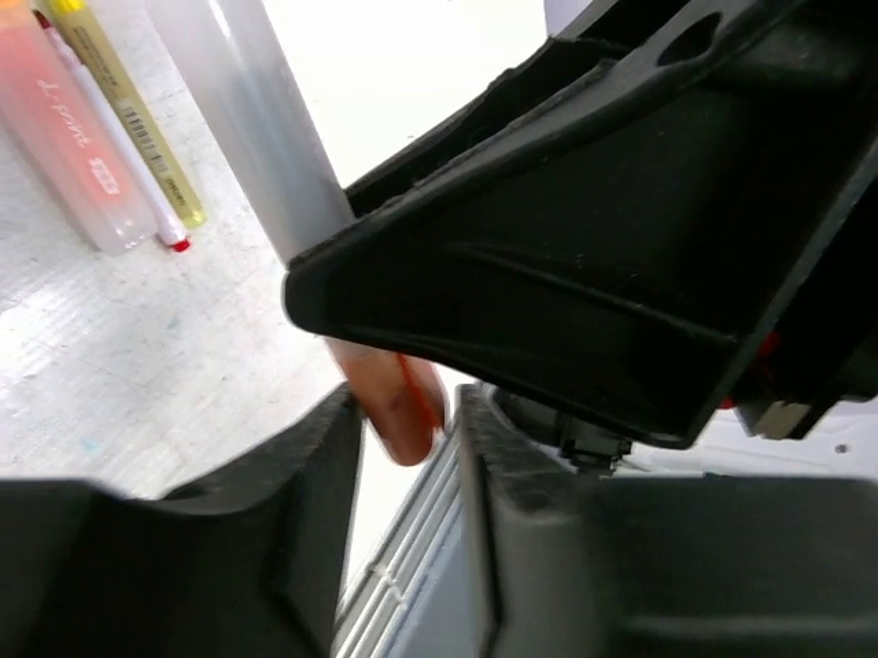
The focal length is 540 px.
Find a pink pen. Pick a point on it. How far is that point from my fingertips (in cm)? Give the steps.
Where the fingertips would meet: at (409, 395), depth: about 14.9 cm
Pink pen: at (44, 108), depth: about 16.5 cm
Ahead = object depth - fingertip depth = 16.5 - 14.9 = 1.6 cm
Right of the fingertips: about -11.3 cm
Down from the fingertips: about -8.6 cm
Straight-line distance = sqrt(ahead^2 + right^2 + down^2) = sqrt(1.6^2 + (-11.3)^2 + (-8.6)^2) = 14.3 cm
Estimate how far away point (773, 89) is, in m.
0.066
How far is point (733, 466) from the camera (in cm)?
41.7
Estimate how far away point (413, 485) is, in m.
0.435
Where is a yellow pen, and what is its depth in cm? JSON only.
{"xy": [80, 28], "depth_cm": 17.4}
